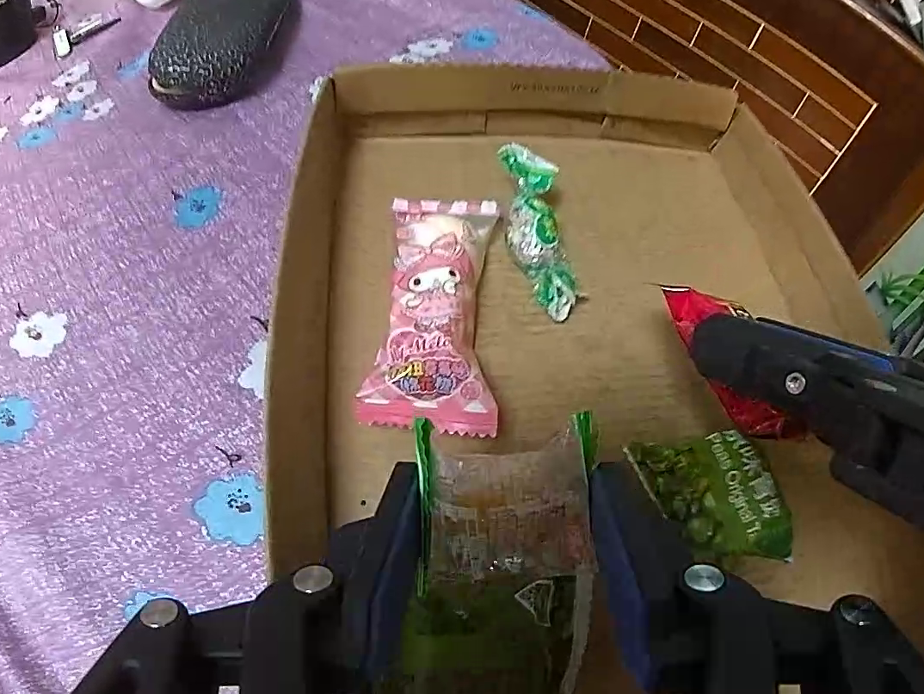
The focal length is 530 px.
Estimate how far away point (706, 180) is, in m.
0.255
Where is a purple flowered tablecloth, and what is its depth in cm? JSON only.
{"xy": [83, 276], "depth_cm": 16.0}
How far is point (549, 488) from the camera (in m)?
0.123
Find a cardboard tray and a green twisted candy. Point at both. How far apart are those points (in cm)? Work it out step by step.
Cardboard tray: pixel (685, 225), depth ≈ 23.2 cm
Green twisted candy: pixel (539, 242), depth ≈ 18.6 cm
Offset across the image ≈ 7.3 cm
Depth offset = 23.2 - 18.6 = 4.6 cm
Distance = √(offset across the image² + depth offset²) = √(7.3² + 4.6²) = 8.6 cm
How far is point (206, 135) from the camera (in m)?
0.211
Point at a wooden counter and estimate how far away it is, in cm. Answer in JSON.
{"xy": [685, 18], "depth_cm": 70.5}
